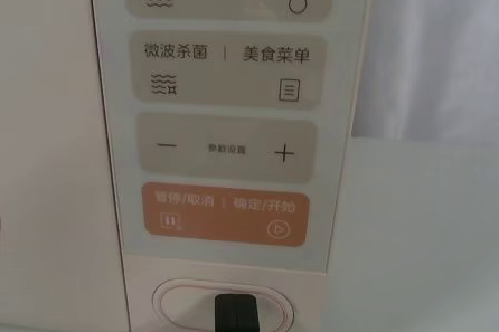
* **max dimension of the orange key at x=225, y=214:** 6.0 cm
* **camera range to the orange key at x=225, y=214:** 15.8 cm
* **the button at x=180, y=305 observed depth:** 18.3 cm
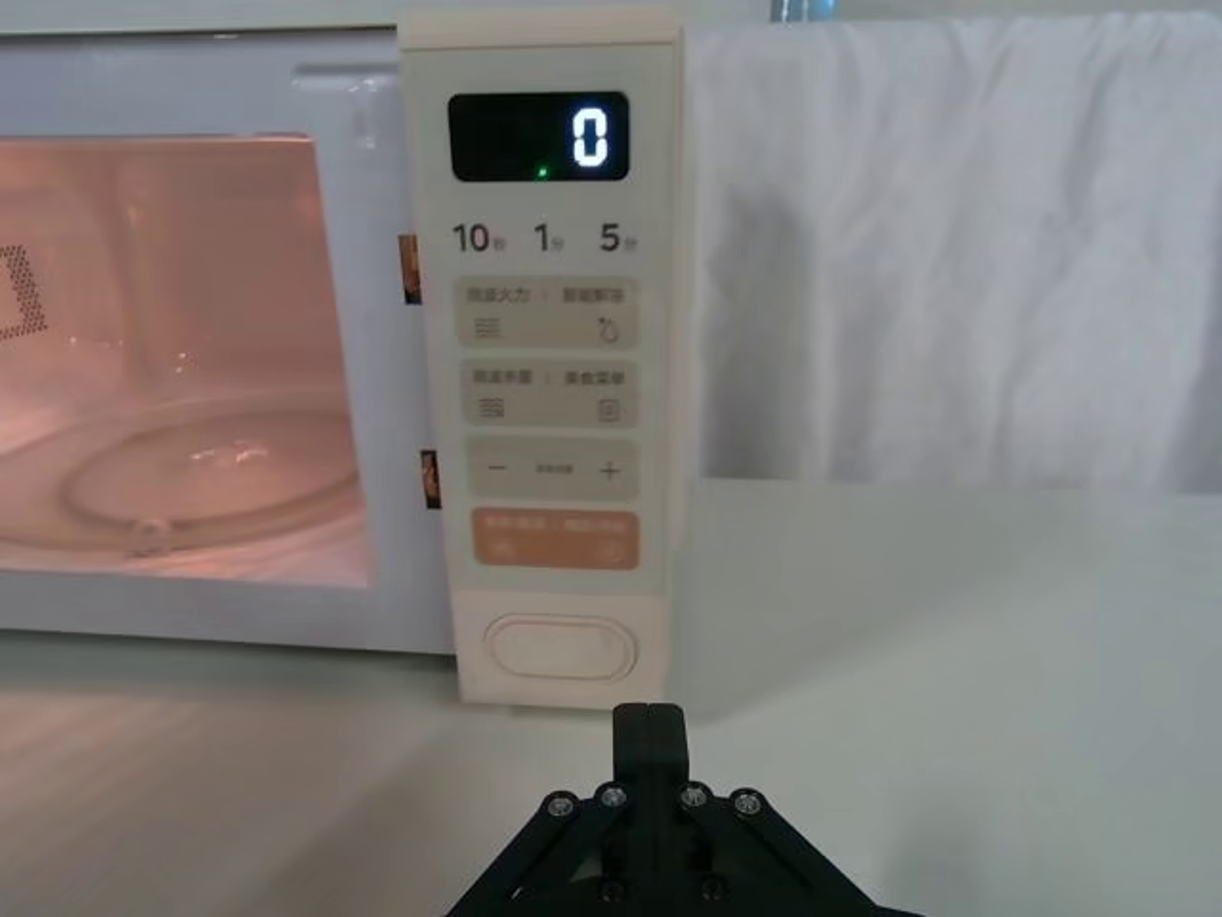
* **camera range to the orange key at x=558, y=537:** 26.6 cm
* **the display at x=539, y=140 observed depth:** 21.7 cm
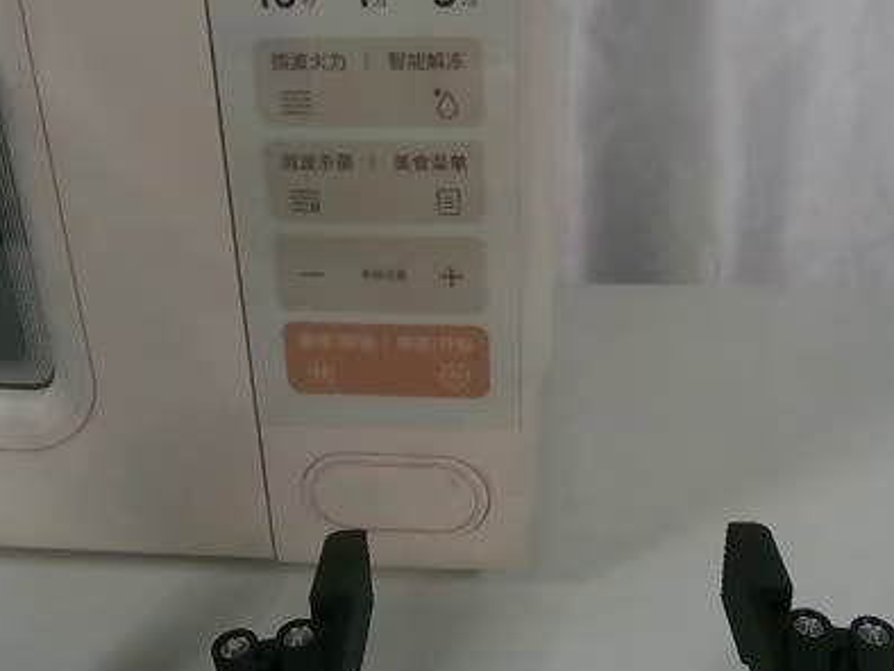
* **camera range to the button at x=395, y=493:** 27.5 cm
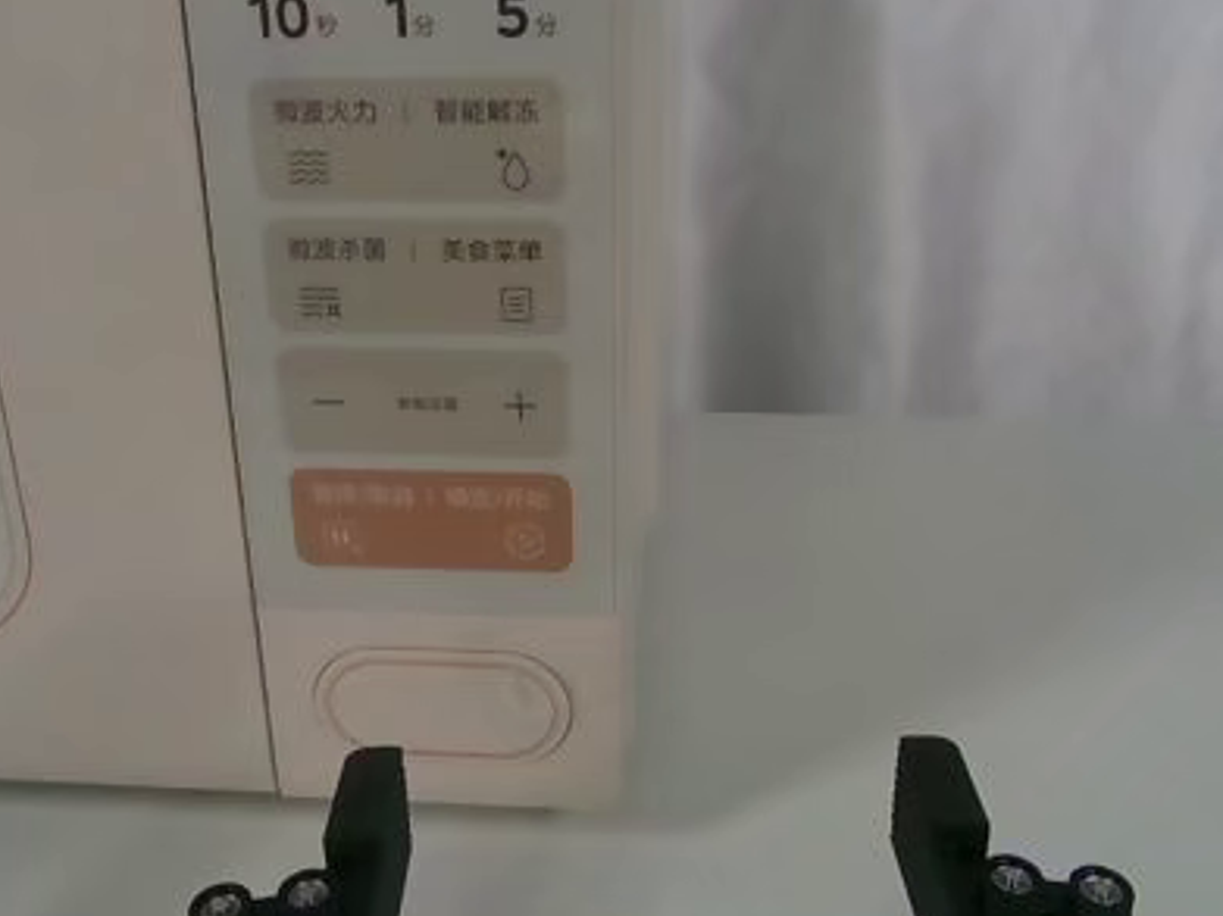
* **camera range to the button at x=448, y=704:** 27.6 cm
